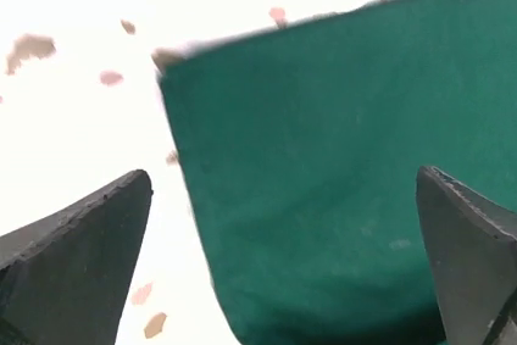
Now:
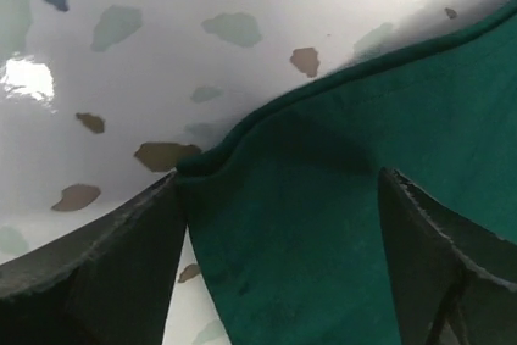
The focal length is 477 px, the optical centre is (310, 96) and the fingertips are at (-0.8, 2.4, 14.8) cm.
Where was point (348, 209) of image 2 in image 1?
[287, 120]
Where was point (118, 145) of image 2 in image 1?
[141, 45]
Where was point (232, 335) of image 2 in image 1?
[193, 201]
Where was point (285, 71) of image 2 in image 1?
[263, 19]
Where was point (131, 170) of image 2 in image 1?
[146, 63]
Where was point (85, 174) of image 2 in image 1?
[116, 61]
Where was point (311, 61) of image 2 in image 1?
[280, 16]
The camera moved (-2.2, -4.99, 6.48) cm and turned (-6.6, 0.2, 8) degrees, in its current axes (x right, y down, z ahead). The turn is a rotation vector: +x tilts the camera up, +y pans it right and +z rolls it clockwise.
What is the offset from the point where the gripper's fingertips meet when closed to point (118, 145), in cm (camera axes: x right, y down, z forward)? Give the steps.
Same point in image 1: (141, 45)
Lens distortion: small
Without the rotation = (141, 45) rotated by (6.6, -0.2, -8) degrees = (127, 13)
Parallax in y = 13 - 145 = -132 px
Pixels from centre = 13 - 96 = -83 px
Depth = (focal length * move down - pixels from centre * move ahead) / parallax = (477 * (-4.99) - (-83) * 6.48) / (-132) = (-2380.23 - (-537.84)) / (-132) = -1842.39 / (-132) = 14.0 cm
Right of the camera = (x - centre x) * depth / focal length = (118 - 310) * 14.0 / 477 = -5.6 cm
Down from the camera = (y - centre y) * depth / focal length = (145 - 96) * 14.0 / 477 = 1.4 cm
Offset = (right, down, depth) - fingertips = (-5.6, 1.4, 14.0) - (-0.8, 2.4, 14.8) = (-4.8, -1.0, -0.8) cm
Would the fingertips close on that exact spot? maybe
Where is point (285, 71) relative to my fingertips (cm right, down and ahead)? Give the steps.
Same point in image 1: (263, 19)
Lens distortion: small
Without the rotation = (263, 19) rotated by (6.6, -0.2, -8) degrees = (246, -31)
Parallax in y = -31 - 71 = -102 px
Pixels from centre = -31 - 96 = -127 px
Depth = (focal length * move down - pixels from centre * move ahead) / parallax = (477 * (-4.99) - (-127) * 6.48) / (-102) = (-2380.23 - (-822.96)) / (-102) = -1557.27 / (-102) = 15.3 cm
Right of the camera = (x - centre x) * depth / focal length = (285 - 310) * 15.3 / 477 = -0.8 cm
Down from the camera = (y - centre y) * depth / focal length = (71 - 96) * 15.3 / 477 = -0.8 cm
Offset = (right, down, depth) - fingertips = (-0.8, -0.8, 15.3) - (-0.8, 2.4, 14.8) = (0.0, -3.2, 0.5) cm
Would the fingertips close on that exact spot? no
